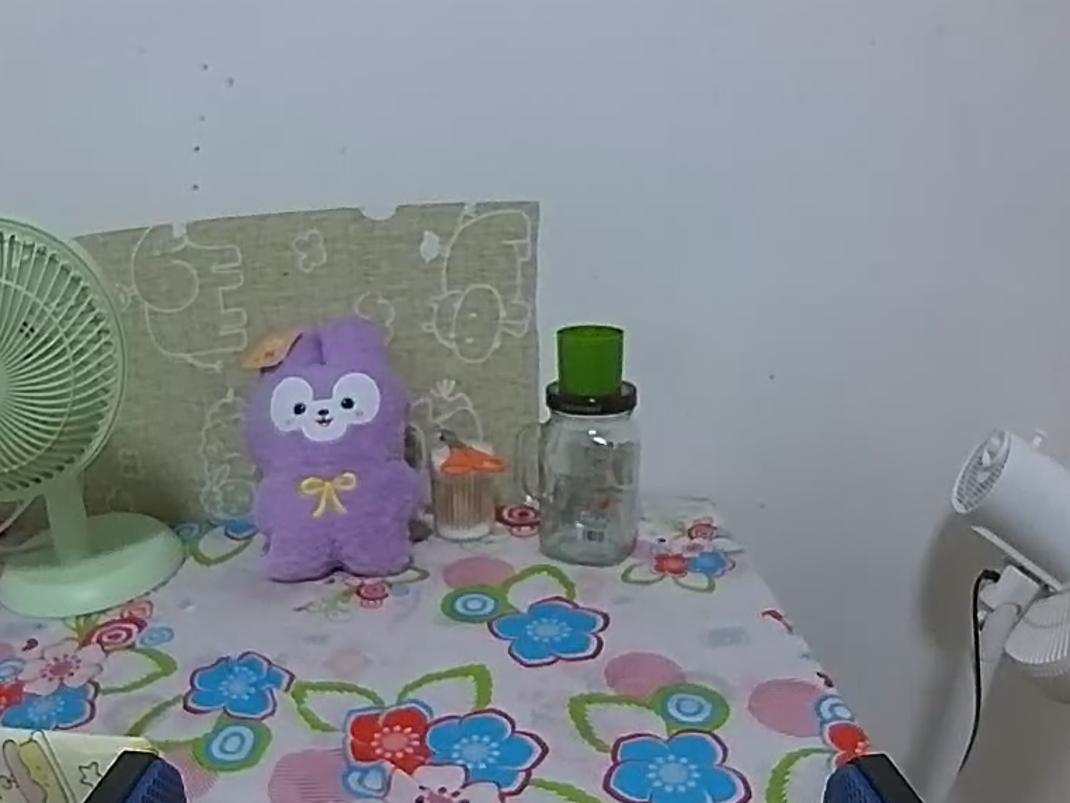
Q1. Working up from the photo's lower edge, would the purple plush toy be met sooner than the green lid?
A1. Yes

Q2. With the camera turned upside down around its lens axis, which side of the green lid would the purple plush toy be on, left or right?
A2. Right

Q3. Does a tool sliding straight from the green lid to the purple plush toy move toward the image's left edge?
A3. Yes

